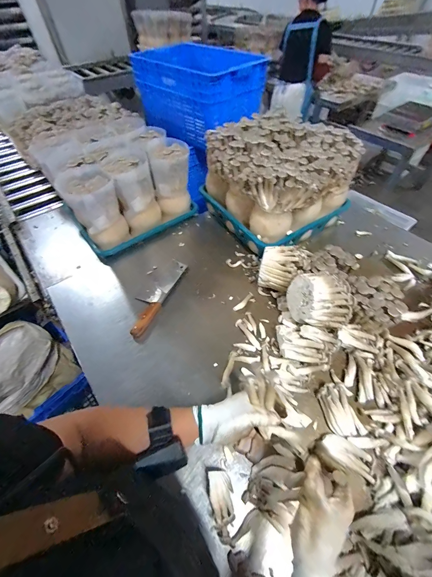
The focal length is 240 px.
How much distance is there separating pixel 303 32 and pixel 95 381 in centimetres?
272.2

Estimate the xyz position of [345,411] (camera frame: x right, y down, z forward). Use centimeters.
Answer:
(28.9, 27.5, 54.6)

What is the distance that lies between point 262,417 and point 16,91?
5.578 feet

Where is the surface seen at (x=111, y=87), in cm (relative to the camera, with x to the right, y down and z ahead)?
(-93.9, -180.8, 220.2)

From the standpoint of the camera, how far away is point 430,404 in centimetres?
52.8

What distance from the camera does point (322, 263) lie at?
0.712 m

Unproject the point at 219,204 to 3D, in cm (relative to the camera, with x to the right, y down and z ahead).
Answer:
(1.5, -34.9, 101.5)

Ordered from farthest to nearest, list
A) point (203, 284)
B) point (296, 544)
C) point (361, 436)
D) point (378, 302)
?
point (203, 284)
point (378, 302)
point (361, 436)
point (296, 544)

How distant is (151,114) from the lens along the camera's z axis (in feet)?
4.256

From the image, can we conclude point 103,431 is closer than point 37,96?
Yes

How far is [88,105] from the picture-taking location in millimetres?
1191

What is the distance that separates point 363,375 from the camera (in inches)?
23.45

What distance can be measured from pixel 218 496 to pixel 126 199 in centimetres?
80.9

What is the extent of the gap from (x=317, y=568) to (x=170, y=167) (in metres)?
0.949

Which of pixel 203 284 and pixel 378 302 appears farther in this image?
pixel 203 284

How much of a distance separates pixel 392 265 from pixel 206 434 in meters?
0.829

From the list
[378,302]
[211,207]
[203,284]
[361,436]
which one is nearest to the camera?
[361,436]

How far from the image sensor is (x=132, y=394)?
23.35 inches

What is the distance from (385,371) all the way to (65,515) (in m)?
0.681

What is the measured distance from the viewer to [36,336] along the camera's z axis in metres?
1.058

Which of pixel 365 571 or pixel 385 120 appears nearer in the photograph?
pixel 365 571

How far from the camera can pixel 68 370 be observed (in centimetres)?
111.9

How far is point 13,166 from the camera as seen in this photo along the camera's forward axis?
1.327 metres
